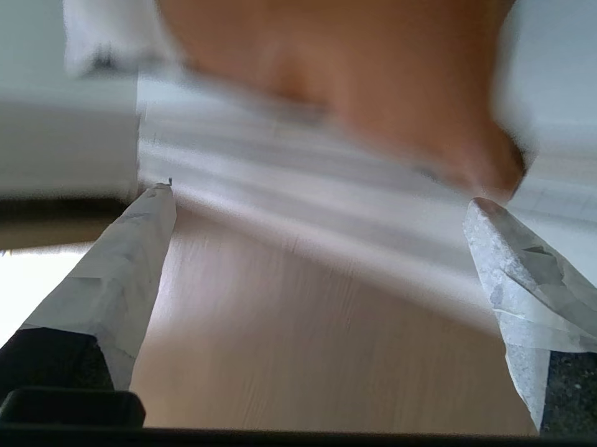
Does the gap between the lens and the spot at <426, 326> exceed 800 millimeters? Answer in JSON.
Answer:
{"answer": false}
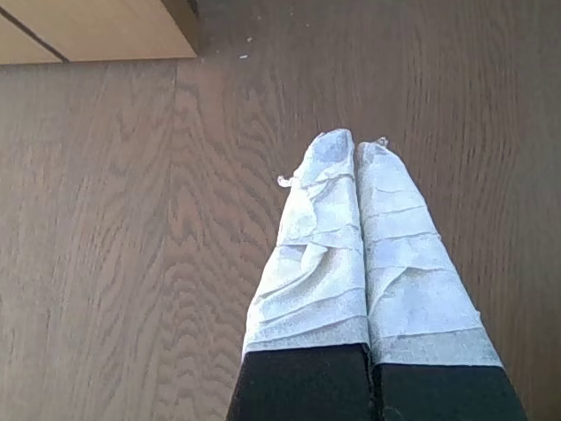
Does the gap between the lens and the spot at <196, 195> exceed 1000 millimeters? Answer in JSON.
Answer:
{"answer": false}
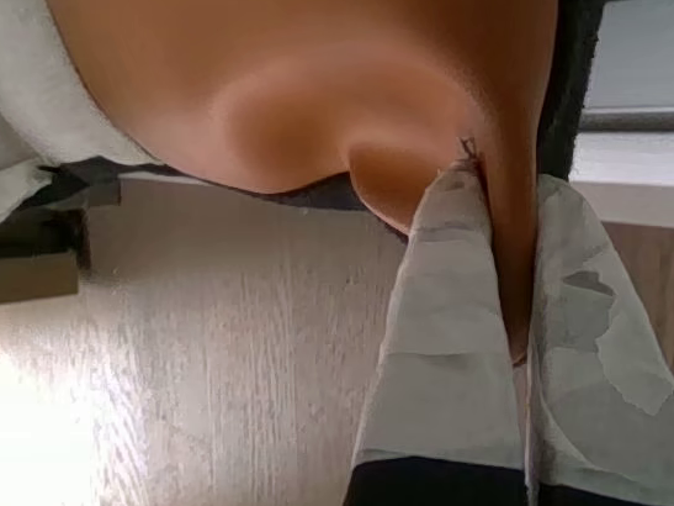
Does the gap between the lens and the spot at <277, 420> exceed 400 millimeters? Answer in JSON.
Answer:
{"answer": true}
